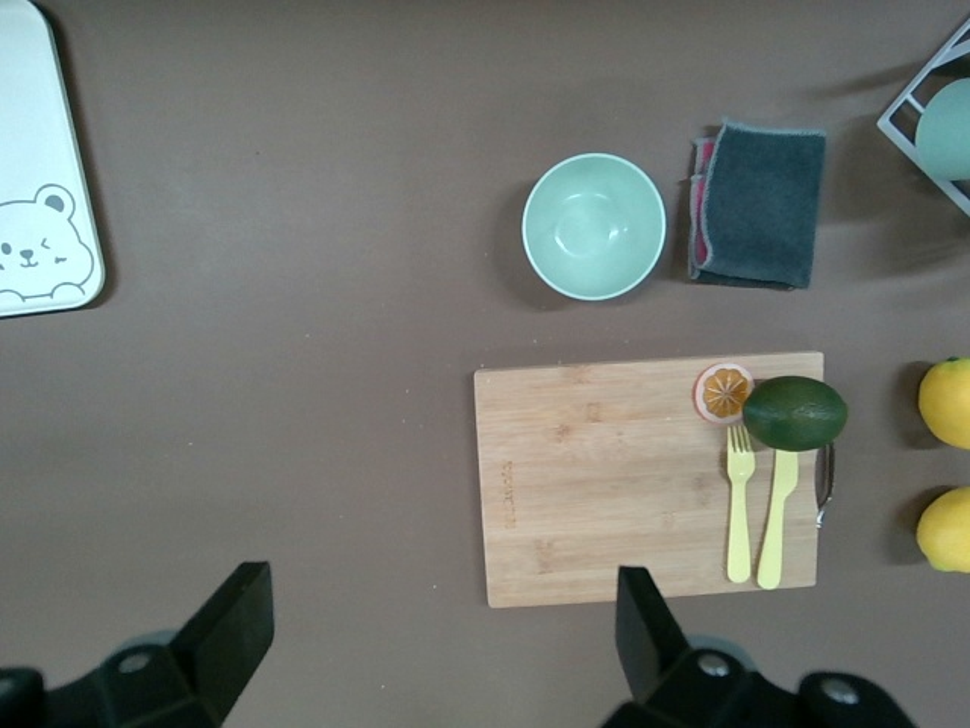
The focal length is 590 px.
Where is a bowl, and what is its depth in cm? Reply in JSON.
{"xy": [594, 220], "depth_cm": 52.1}
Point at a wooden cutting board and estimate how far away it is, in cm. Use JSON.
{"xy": [600, 461], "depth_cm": 55.7}
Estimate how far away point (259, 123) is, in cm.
52.0
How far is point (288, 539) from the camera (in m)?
0.579
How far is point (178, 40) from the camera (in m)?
0.509
